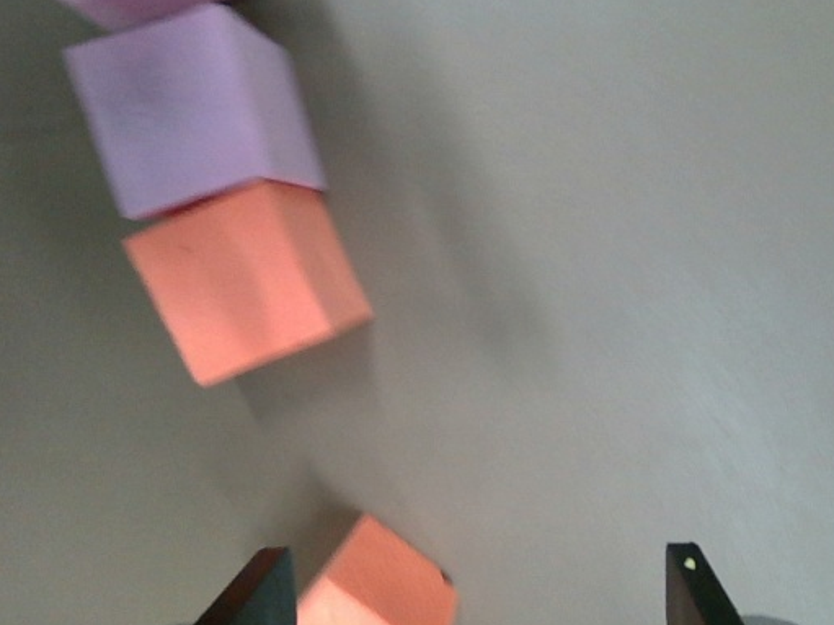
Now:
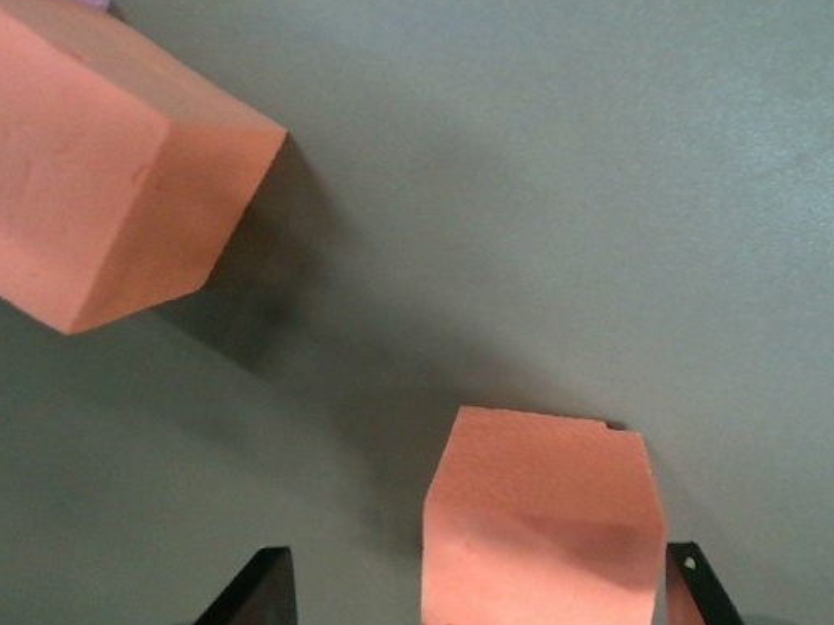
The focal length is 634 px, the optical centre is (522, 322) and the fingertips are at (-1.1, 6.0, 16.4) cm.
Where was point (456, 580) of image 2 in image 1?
out of view
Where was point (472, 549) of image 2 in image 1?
[333, 619]
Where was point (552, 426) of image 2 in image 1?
[412, 561]
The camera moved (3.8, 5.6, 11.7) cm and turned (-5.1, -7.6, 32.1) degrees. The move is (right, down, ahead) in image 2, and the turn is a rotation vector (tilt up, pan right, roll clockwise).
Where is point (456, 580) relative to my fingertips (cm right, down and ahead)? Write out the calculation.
Match in image 1: out of view, so can't triangulate
Depth ~ 15.3 cm
Right of the camera = (x - centre x) * depth / focal length = (456 - 522) * 15.3 / 634 = -1.6 cm
Down from the camera = (y - centre y) * depth / focal length = (580 - 322) * 15.3 / 634 = 6.2 cm
From the fingertips = (right, down, depth) - fingertips = (-1.6, 6.2, 15.3) - (-1.1, 6.0, 16.4) = (-0.5, 0.2, -1.1) cm
Would the fingertips close on that exact spot? yes
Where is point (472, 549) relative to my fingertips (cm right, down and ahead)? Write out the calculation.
Match in image 1: (333, 619)
Lens distortion: small
With the camera's turn undone = (333, 619) rotated by (5.1, 7.6, -32.1) degrees = (583, 581)
Parallax in x = 583 - 472 = 111 px
Pixels from centre = 583 - 522 = 61 px
Depth = (focal length * move right - pixels from centre * move ahead) / parallax = (634 * 3.8 - 61 * 11.7) / 111 = (2409.2 - 713.7) / 111 = 1695.5 / 111 = 15.3 cm
Right of the camera = (x - centre x) * depth / focal length = (472 - 522) * 15.3 / 634 = -1.2 cm
Down from the camera = (y - centre y) * depth / focal length = (549 - 322) * 15.3 / 634 = 5.5 cm
From the fingertips = (right, down, depth) - fingertips = (-1.2, 5.5, 15.3) - (-1.1, 6.0, 16.4) = (-0.1, -0.5, -1.1) cm
Would the fingertips close on that exact spot? yes
